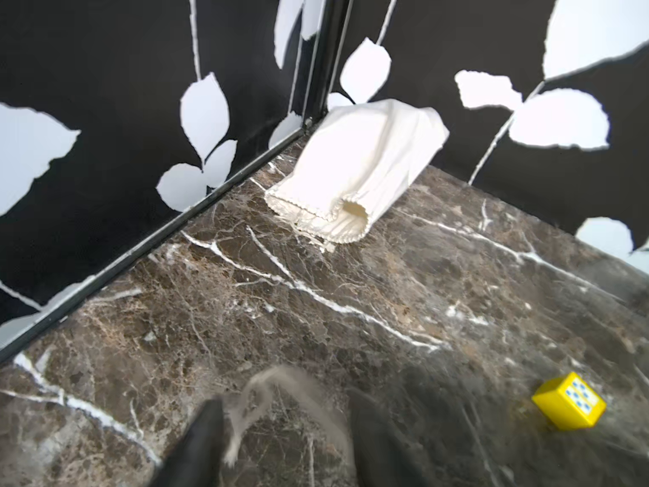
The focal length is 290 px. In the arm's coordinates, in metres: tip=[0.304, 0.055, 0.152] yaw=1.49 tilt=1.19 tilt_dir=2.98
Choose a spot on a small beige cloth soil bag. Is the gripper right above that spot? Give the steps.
Small beige cloth soil bag: pixel (373, 144)
Spot straight below the gripper: (250, 463)
Gap right in the picture ≈ 0.110 m
Gap up in the picture ≈ 0.267 m
Picture right, in the arm's axes = (cos(yaw), sin(yaw)) = (cos(1.49), sin(1.49)) = (0.081, 0.997)
Picture up, in the arm's axes = (-sin(yaw), cos(yaw)) = (-0.997, 0.081)
Move = gap right × picture right + gap up × picture up = 0.110 × (0.081, 0.997) + 0.267 × (-0.997, 0.081) = (-0.257, 0.131) m
Goal = tip + move = (0.304, 0.055) + (-0.257, 0.131) = (0.047, 0.186) m
Length of the move = √((-0.257)² + 0.131²) = 0.288 m
Lined up (within 0.02 m)? 0.288 ≥ 0.02, so no
